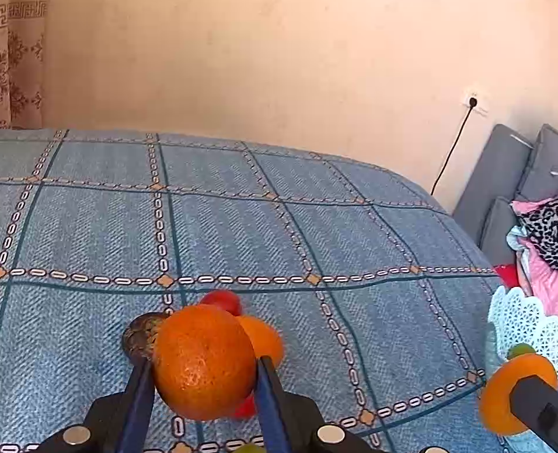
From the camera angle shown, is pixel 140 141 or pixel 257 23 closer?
pixel 140 141

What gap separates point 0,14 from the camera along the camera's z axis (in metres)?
0.422

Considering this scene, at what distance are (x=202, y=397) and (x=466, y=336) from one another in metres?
0.305

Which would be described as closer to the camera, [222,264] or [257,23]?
[222,264]

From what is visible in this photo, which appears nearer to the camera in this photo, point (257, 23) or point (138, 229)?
point (138, 229)

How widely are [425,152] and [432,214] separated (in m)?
0.990

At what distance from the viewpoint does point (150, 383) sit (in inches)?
3.85

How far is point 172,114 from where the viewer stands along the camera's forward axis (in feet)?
3.397

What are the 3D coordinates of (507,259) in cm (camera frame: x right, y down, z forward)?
(101.0, 9.9, 133.6)

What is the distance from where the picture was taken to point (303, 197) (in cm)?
42.5

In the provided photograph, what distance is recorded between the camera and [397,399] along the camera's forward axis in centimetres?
23.2

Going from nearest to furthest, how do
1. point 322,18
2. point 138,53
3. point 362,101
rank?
1. point 138,53
2. point 322,18
3. point 362,101

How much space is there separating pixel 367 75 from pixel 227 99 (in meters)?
0.480

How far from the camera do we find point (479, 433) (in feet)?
0.733

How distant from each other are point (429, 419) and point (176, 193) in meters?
0.305

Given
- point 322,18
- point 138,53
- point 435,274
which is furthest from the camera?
point 322,18

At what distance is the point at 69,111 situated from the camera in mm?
919

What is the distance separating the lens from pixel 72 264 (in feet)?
0.753

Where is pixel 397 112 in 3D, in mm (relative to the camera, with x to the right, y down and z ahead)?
(446, -423, 1230)

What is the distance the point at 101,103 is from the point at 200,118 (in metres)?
0.308

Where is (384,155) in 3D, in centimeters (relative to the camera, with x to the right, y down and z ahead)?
(41.0, -27.6, 132.5)

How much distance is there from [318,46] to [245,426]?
1.100 metres

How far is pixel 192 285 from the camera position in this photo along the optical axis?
0.258 metres
